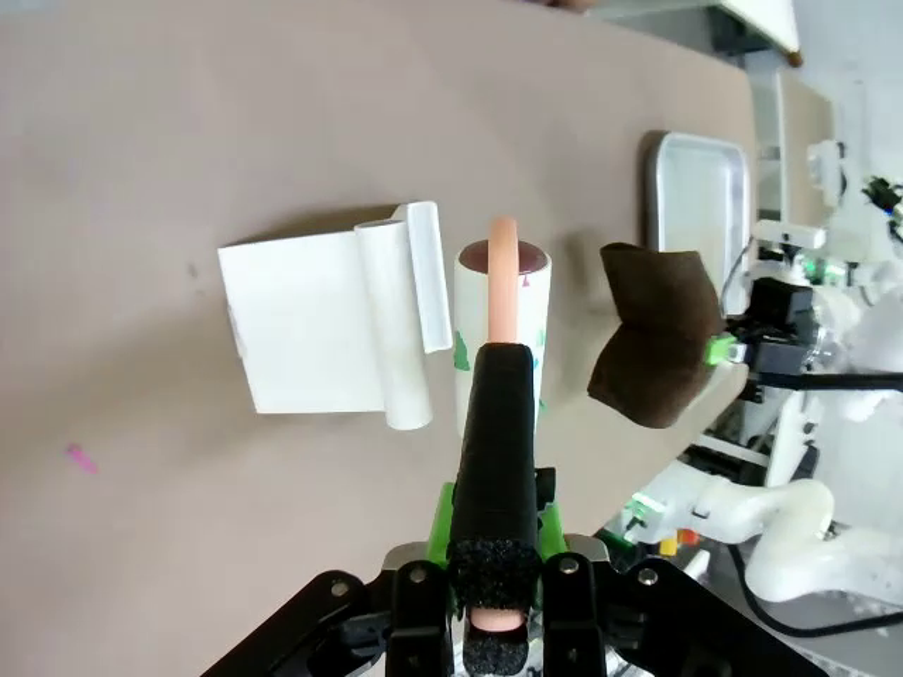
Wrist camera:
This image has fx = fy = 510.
gripper opening for the white roll at pixel column 384, row 246: 2.3cm
closest between the white roll at pixel column 384, row 246 and the brown cloth at pixel column 651, row 373: The white roll
real length of the white roll at pixel column 384, row 246: 10.7cm
